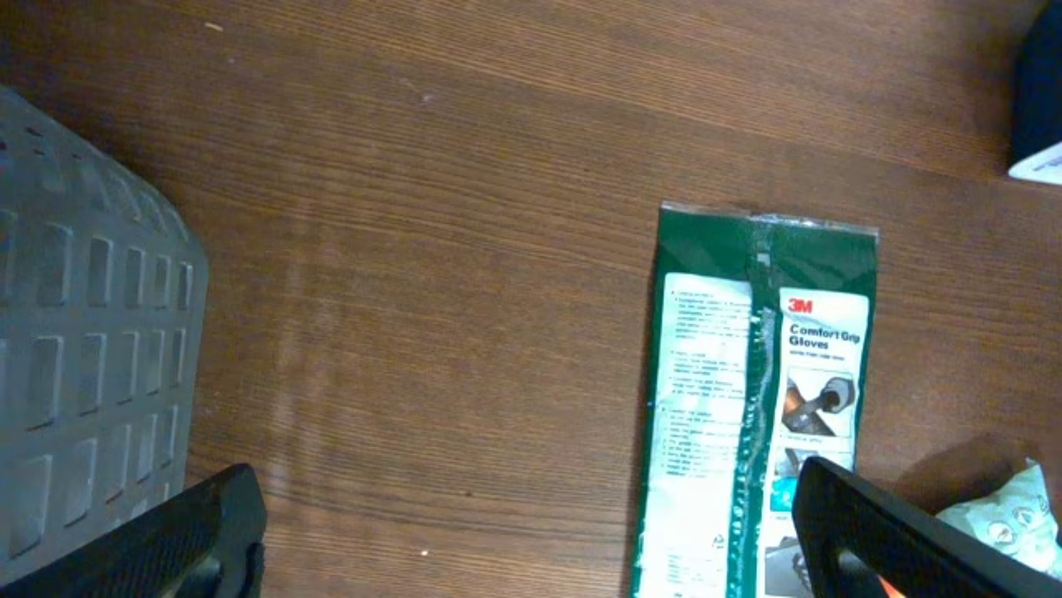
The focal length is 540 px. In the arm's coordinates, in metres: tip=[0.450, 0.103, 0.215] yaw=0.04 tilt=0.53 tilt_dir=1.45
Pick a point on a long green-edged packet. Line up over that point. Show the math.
Long green-edged packet: pixel (765, 276)
Where the gripper would land: (494, 383)
Gap right in the image ~ 0.163 m
Gap up in the image ~ 0.065 m
Image right, in the arm's axes = (cos(yaw), sin(yaw)) = (cos(0.04), sin(0.04)) = (0.999, 0.040)
Image up, in the arm's axes = (-sin(yaw), cos(yaw)) = (-0.040, 0.999)
Move = gap right * image right + gap up * image up = 0.163 * (0.999, 0.040) + 0.065 * (-0.040, 0.999) = (0.160, 0.071) m
Goal = tip + move = (0.450, 0.103) + (0.160, 0.071) = (0.610, 0.174) m
Length of the move = sqrt(0.160**2 + 0.071**2) = 0.175 m
Lined up to begin with (within 0.02 m)? 0.175 >= 0.02, so no
